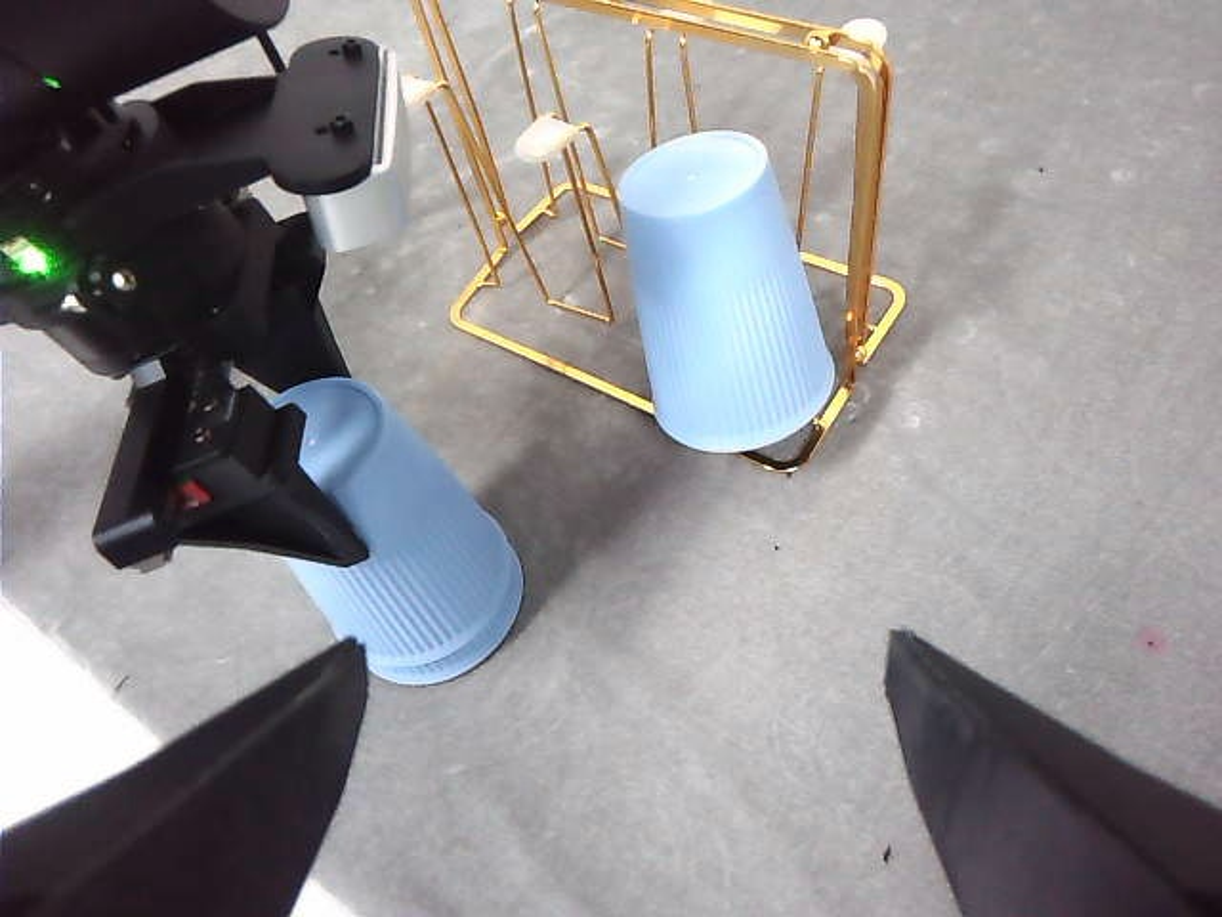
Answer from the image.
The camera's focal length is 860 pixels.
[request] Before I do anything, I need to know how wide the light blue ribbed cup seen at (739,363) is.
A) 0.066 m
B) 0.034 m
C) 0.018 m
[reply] A)
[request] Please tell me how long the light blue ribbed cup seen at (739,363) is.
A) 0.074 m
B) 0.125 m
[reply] B)
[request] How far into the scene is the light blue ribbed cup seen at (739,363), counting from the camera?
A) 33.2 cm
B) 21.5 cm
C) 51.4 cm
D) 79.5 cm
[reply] A)
